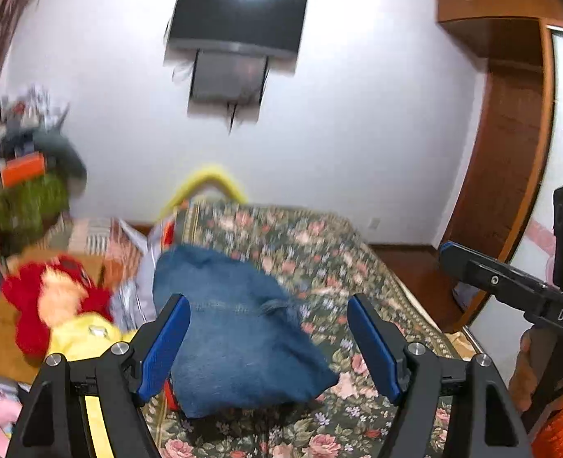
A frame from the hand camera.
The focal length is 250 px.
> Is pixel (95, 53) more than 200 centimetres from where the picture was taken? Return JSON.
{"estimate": false}
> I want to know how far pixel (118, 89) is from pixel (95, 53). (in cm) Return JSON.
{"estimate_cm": 32.1}
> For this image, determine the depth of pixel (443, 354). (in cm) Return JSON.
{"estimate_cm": 48.6}
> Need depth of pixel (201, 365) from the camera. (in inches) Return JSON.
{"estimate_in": 9.6}
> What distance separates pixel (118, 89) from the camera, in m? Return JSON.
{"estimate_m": 1.073}
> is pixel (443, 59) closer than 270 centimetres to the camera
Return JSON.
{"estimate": true}
